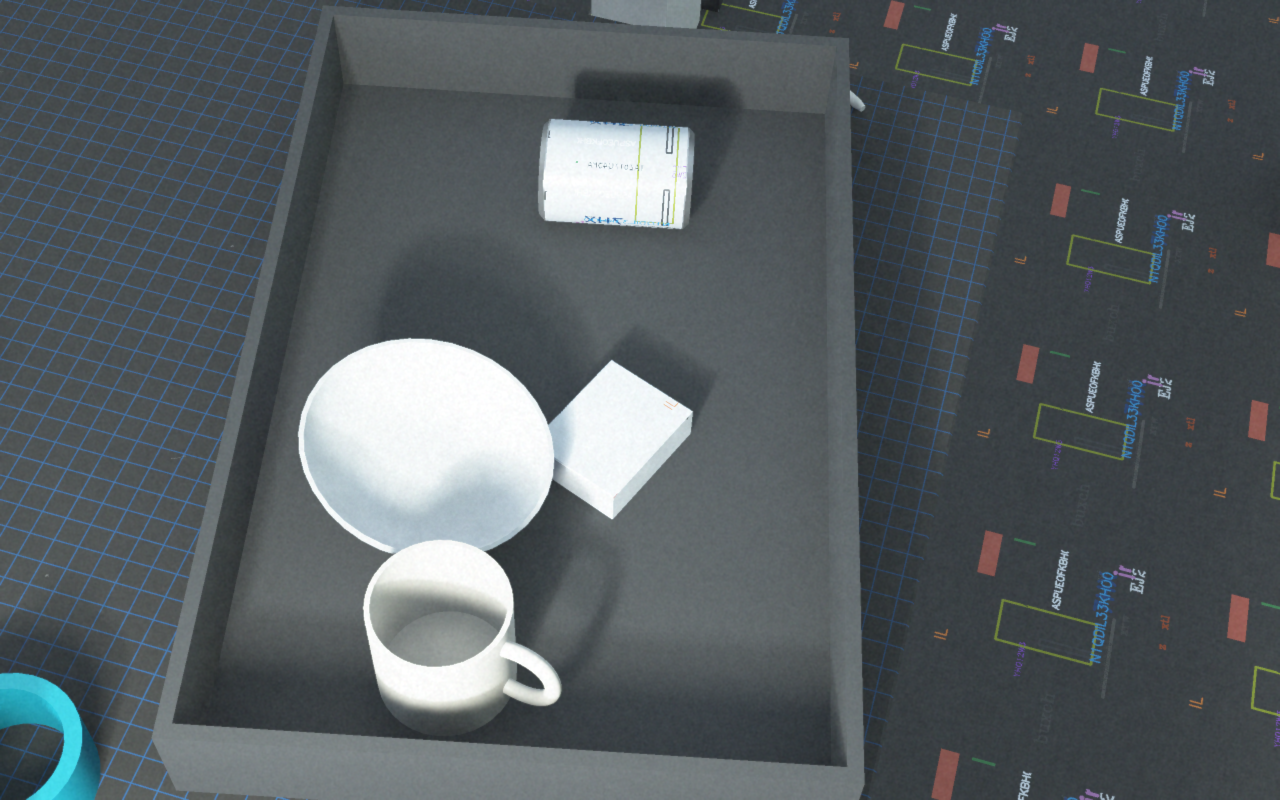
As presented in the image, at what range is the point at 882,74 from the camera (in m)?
2.71

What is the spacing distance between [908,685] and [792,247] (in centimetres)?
96.1

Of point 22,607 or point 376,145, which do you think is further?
point 376,145

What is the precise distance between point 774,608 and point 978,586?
1.13 m

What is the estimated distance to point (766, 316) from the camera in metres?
1.25

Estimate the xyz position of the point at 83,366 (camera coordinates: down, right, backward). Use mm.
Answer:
(-23, -388, -1210)

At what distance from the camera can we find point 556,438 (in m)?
1.15

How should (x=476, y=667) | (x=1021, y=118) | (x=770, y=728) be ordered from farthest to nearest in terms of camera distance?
(x=1021, y=118), (x=770, y=728), (x=476, y=667)

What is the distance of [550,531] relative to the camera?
1.14 metres

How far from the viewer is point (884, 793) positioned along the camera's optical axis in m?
2.02

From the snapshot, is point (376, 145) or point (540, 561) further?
point (376, 145)

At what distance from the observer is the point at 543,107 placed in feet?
4.47

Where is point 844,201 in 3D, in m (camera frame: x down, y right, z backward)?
(-0.140, 0.144, -1.221)

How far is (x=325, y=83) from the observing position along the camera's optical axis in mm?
1300

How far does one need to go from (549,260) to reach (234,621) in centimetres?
35.6

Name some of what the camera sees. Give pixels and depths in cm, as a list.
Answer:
- bowl (425, 446): 113.5 cm
- box (615, 438): 115.2 cm

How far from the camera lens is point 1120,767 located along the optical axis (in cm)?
205.4

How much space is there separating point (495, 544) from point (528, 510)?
39 millimetres
